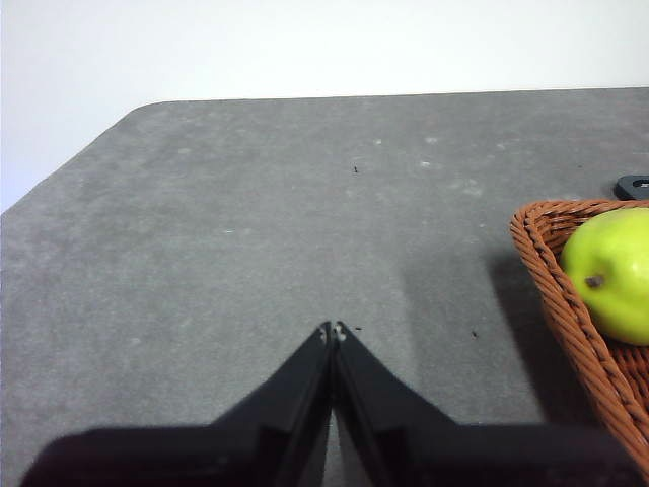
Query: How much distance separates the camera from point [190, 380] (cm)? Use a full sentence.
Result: Point [190, 380] is at a depth of 26.8 cm.
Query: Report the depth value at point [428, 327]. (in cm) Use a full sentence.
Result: Point [428, 327] is at a depth of 29.7 cm.
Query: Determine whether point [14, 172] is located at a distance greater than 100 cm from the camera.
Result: no
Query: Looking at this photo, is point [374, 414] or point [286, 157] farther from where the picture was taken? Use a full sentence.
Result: Between point [374, 414] and point [286, 157], the more distant from the lens is point [286, 157].
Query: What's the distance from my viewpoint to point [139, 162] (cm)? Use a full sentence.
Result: Point [139, 162] lies at roughly 54.0 cm from the camera.
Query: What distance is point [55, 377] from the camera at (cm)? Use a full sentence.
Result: The z-distance from the camera to point [55, 377] is 27.4 cm.
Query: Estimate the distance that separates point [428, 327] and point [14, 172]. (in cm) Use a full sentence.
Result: The actual distance between point [428, 327] and point [14, 172] is close to 80.0 cm.
